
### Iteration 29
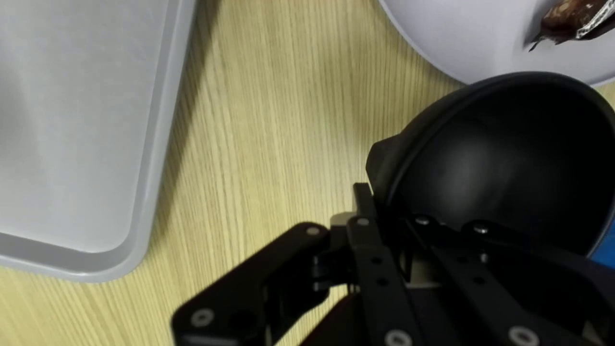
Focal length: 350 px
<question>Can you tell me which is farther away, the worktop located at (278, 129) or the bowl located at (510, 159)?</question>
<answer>worktop</answer>
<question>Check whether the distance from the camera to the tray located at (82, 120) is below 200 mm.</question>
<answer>no</answer>
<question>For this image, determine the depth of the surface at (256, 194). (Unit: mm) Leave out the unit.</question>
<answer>283</answer>
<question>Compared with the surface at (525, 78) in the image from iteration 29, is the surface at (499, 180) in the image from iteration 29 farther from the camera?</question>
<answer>yes</answer>

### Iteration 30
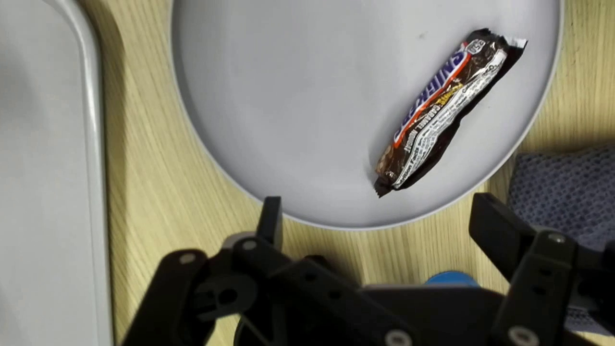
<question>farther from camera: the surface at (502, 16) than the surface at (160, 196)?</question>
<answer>no</answer>

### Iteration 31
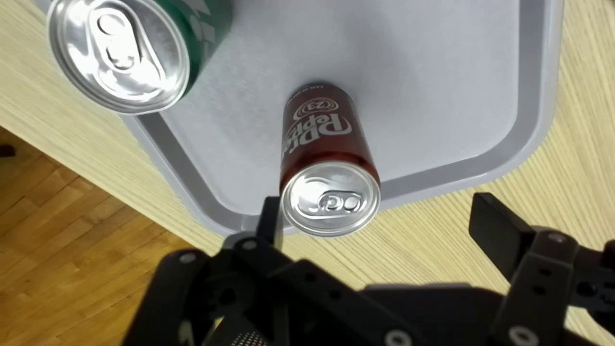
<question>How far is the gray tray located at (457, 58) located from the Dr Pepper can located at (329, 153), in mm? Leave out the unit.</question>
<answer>141</answer>
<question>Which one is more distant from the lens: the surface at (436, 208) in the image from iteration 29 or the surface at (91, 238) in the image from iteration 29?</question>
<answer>surface at (91, 238) in the image from iteration 29</answer>
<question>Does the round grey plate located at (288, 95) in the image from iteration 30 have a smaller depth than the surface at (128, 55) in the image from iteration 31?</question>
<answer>no</answer>
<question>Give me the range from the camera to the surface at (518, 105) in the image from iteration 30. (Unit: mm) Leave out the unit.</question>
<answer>261</answer>
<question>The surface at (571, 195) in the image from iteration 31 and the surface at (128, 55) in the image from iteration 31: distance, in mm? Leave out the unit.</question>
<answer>386</answer>
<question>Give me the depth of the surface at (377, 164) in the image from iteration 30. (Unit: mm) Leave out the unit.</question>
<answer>264</answer>
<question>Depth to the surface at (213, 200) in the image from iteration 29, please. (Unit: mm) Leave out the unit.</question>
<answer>285</answer>
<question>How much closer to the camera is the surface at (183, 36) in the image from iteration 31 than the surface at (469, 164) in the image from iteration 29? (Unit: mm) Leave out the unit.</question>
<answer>56</answer>
